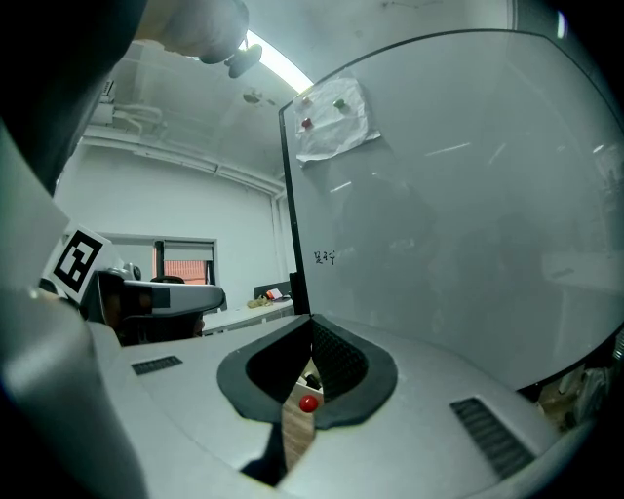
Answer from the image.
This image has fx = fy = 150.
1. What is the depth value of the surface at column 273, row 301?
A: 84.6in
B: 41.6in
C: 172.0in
A
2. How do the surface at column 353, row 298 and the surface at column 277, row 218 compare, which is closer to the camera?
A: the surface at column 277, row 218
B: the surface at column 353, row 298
B
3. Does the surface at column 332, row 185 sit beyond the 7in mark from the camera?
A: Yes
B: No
A
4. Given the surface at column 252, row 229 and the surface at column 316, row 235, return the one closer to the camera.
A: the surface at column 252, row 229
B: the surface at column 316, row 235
B
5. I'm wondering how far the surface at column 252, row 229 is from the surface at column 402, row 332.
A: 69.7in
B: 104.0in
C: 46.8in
B
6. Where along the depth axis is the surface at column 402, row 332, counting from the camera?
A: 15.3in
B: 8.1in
B
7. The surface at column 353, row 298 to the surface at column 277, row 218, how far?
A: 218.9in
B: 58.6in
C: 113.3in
C
